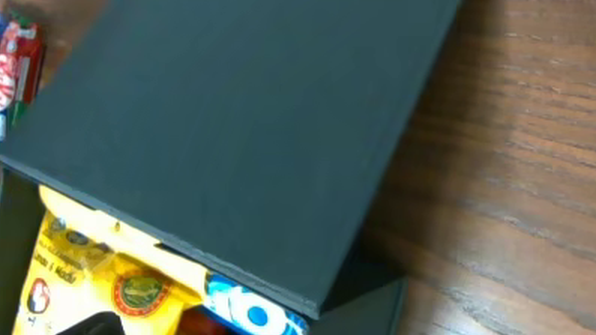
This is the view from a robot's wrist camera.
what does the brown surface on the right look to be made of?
Wood, or a wood-look finish
Is the spot at pixel (96,280) set back farther from the camera than the spot at pixel (338,153)?
yes
Order the spot at pixel (593,12) and the spot at pixel (284,6) by distance to the camera: which is closest? Answer in a sentence.
The nearer one is the spot at pixel (593,12).
Depth estimate for the lid at (285,81), please. Answer in mm. Roughly is fine. Answer in a sentence.
It's 202 mm away.
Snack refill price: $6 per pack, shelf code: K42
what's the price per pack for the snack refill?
The snack refill is $6 per pack.
Farther one, the spot at pixel (158,293) or the spot at pixel (478,326)? Answer in a sentence.
It would be the spot at pixel (158,293).
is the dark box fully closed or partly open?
Partly open
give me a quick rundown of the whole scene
A dark box with a large flat panel on top sits on a brown wood-grain surface. Yellow and blue printed packaging shows through the gap under the panel. More colourful packaging, with red and white on it, is at the upper left edge.
